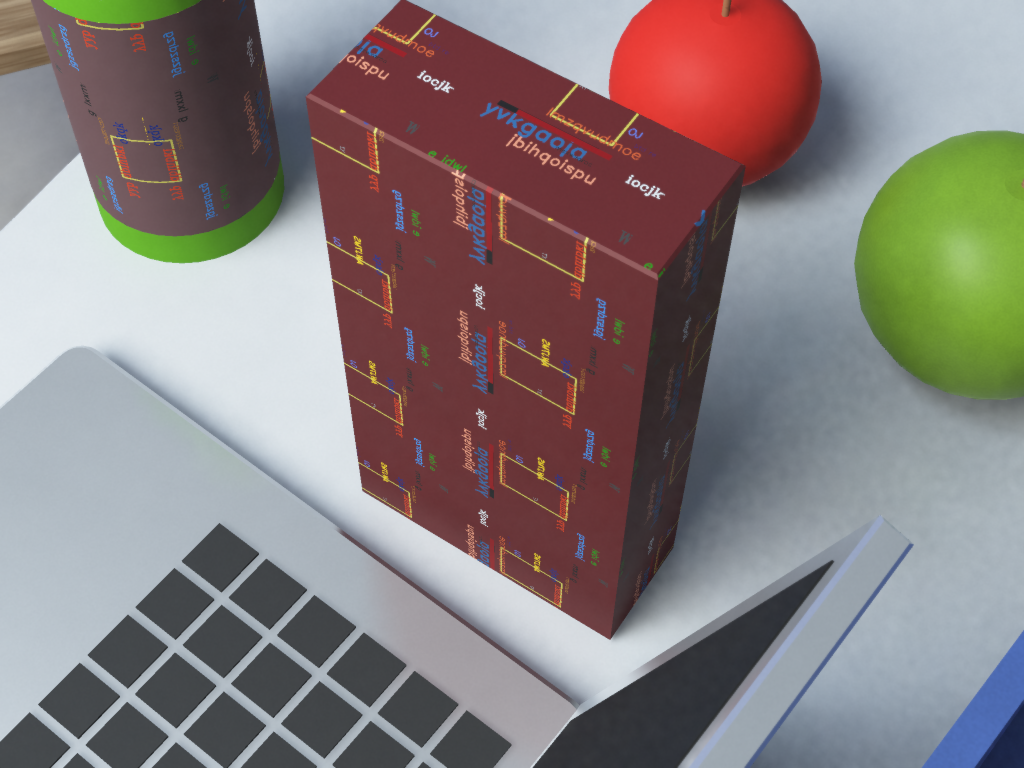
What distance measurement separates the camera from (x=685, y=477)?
1.530ft

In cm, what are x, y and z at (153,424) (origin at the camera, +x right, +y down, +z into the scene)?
(-11.1, 1.3, 51.4)

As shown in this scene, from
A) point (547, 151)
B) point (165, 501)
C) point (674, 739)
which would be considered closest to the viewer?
point (674, 739)

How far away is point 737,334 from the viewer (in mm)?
548

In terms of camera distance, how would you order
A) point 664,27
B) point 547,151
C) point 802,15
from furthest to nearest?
point 802,15 > point 664,27 > point 547,151

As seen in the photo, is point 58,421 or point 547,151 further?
point 58,421

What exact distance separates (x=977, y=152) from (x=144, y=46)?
24.7 cm

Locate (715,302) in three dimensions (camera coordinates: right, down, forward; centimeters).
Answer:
(4.8, -1.9, 39.3)

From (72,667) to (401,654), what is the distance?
0.306 ft

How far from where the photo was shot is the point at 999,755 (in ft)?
1.251

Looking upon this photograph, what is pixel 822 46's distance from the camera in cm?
61.9

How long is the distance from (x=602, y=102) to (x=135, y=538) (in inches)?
8.40

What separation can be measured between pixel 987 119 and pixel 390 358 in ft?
0.909

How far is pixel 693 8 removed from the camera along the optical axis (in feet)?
1.768

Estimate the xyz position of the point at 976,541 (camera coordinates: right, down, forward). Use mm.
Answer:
(142, 48, 507)

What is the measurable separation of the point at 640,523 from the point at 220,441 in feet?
0.473

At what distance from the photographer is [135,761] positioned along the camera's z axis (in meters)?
0.454

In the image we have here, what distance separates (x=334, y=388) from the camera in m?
0.536

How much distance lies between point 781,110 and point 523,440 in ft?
0.569

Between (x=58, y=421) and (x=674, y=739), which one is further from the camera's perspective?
(x=58, y=421)

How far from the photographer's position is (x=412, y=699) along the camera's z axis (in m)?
0.464

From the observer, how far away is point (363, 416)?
1.549 feet
